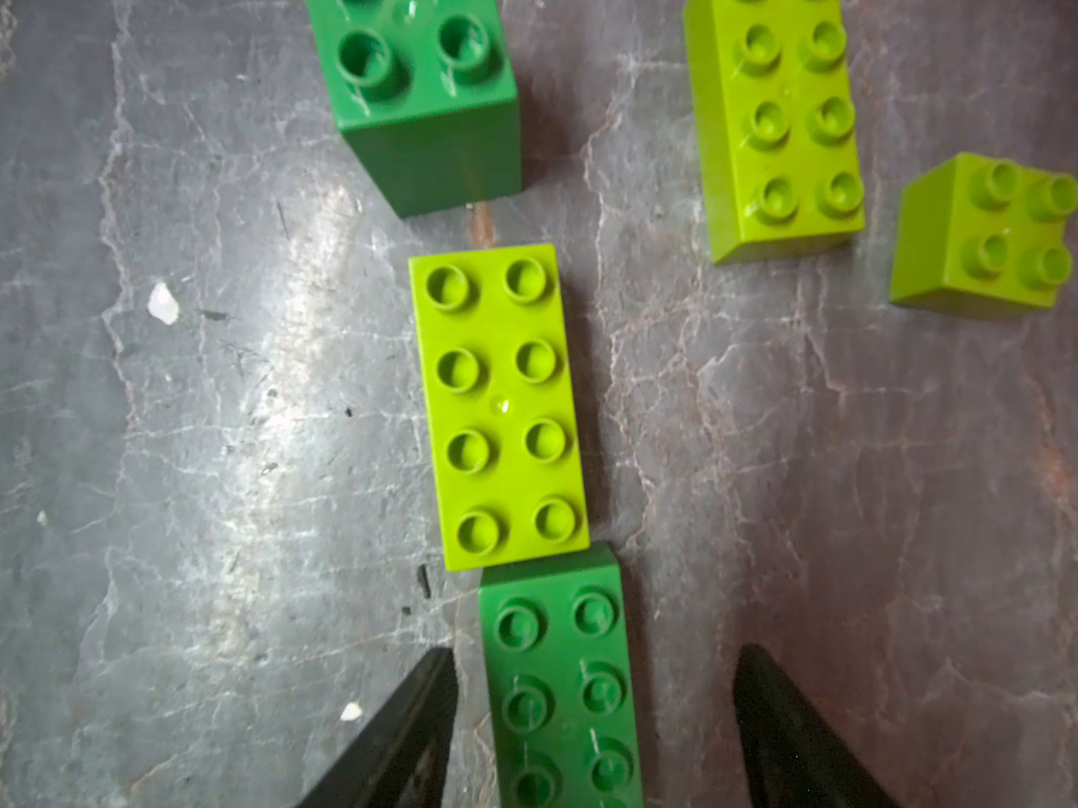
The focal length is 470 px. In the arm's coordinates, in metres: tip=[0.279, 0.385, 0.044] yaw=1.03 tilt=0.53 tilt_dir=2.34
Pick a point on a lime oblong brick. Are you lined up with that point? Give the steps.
Lime oblong brick: pixel (502, 404)
Where the gripper would land: (583, 653)
Offset right in the image ≈ -0.019 m
Offset up in the image ≈ 0.051 m
Image right, in the arm's axes = (cos(yaw), sin(yaw)) = (cos(1.03), sin(1.03)) = (0.515, 0.857)
Image up, in the arm's axes = (-sin(yaw), cos(yaw)) = (-0.857, 0.515)
Move = offset right * image right + offset up * image up = -0.019 * (0.515, 0.857) + 0.051 * (-0.857, 0.515) = (-0.053, 0.010) m
Goal = tip + move = (0.279, 0.385) + (-0.053, 0.010) = (0.226, 0.395) m
Length of the move = sqrt((-0.053)^2 + 0.010^2) = 0.054 m
Lined up (within 0.02 m)? 0.054 >= 0.02, so no
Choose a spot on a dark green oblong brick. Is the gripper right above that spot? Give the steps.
Dark green oblong brick: pixel (564, 699)
Where the gripper would land: (583, 653)
Offset right in the image ≈ -0.004 m
Offset up in the image ≈ -0.009 m
Image right, in the arm's axes = (cos(yaw), sin(yaw)) = (cos(1.03), sin(1.03)) = (0.515, 0.857)
Image up, in the arm's axes = (-sin(yaw), cos(yaw)) = (-0.857, 0.515)
Move = offset right * image right + offset up * image up = -0.004 * (0.515, 0.857) + (-0.009) * (-0.857, 0.515) = (0.006, -0.008) m
Goal = tip + move = (0.279, 0.385) + (0.006, -0.008) = (0.285, 0.377) m
Length of the move = sqrt(0.006^2 + (-0.008)^2) = 0.010 m
Lined up (within 0.02 m)? 0.010 < 0.02, so yes
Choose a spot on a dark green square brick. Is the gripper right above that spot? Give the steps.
Dark green square brick: pixel (423, 83)
Where the gripper would land: (583, 653)
Offset right in the image ≈ -0.033 m
Offset up in the image ≈ 0.102 m
Image right, in the arm's axes = (cos(yaw), sin(yaw)) = (cos(1.03), sin(1.03)) = (0.515, 0.857)
Image up, in the arm's axes = (-sin(yaw), cos(yaw)) = (-0.857, 0.515)
Move = offset right * image right + offset up * image up = -0.033 * (0.515, 0.857) + 0.102 * (-0.857, 0.515) = (-0.104, 0.024) m
Goal = tip + move = (0.279, 0.385) + (-0.104, 0.024) = (0.175, 0.409) m
Length of the move = sqrt((-0.104)^2 + 0.024^2) = 0.107 m
Lined up (within 0.02 m)? 0.107 >= 0.02, so no
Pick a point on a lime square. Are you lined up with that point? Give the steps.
Lime square: pixel (988, 237)
Where the gripper would land: (583, 653)
Offset right in the image ≈ 0.094 m
Offset up in the image ≈ 0.090 m
Image right, in the arm's axes = (cos(yaw), sin(yaw)) = (cos(1.03), sin(1.03)) = (0.515, 0.857)
Image up, in the arm's axes = (-sin(yaw), cos(yaw)) = (-0.857, 0.515)
Move = offset right * image right + offset up * image up = 0.094 * (0.515, 0.857) + 0.090 * (-0.857, 0.515) = (-0.029, 0.127) m
Goal = tip + move = (0.279, 0.385) + (-0.029, 0.127) = (0.250, 0.512) m
Length of the move = sqrt((-0.029)^2 + 0.127^2) = 0.130 m
Lined up (within 0.02 m)? 0.130 >= 0.02, so no
